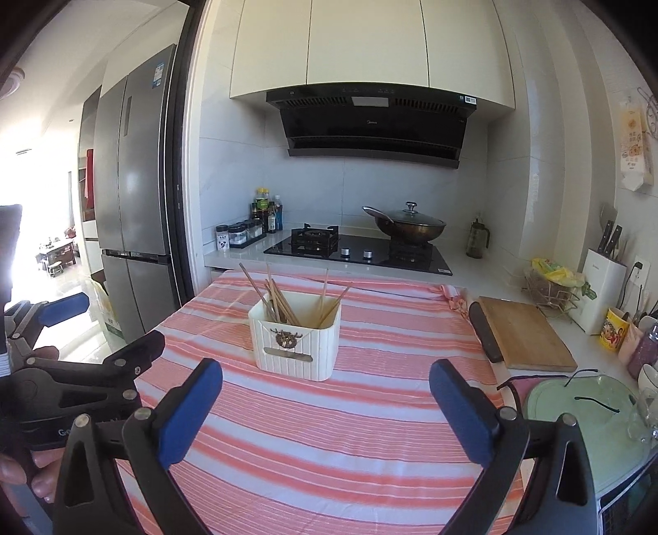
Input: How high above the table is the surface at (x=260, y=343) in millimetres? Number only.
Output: 71
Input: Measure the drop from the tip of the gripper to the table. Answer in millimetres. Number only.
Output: 280
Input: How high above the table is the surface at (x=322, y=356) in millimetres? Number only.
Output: 64
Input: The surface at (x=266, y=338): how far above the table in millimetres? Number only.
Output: 86
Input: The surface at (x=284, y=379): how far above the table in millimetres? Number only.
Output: 0
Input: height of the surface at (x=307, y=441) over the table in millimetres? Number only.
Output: 0
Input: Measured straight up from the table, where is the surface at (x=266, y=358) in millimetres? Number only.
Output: 34
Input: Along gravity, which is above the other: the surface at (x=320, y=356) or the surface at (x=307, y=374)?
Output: surface at (x=320, y=356)
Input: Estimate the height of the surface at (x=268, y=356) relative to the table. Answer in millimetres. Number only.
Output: 42
